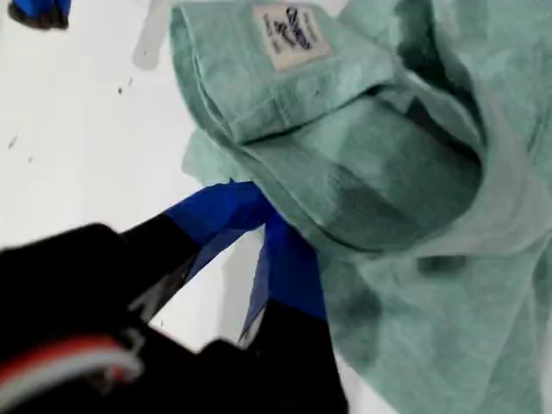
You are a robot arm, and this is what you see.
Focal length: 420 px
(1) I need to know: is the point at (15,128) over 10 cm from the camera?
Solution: yes
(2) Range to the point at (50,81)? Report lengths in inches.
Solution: 10.7 in
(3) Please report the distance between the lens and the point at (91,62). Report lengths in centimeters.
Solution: 26.4 cm
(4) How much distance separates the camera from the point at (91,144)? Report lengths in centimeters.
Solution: 26.3 cm
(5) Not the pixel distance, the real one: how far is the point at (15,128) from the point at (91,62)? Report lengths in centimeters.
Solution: 7.0 cm
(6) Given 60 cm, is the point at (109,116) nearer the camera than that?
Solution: yes
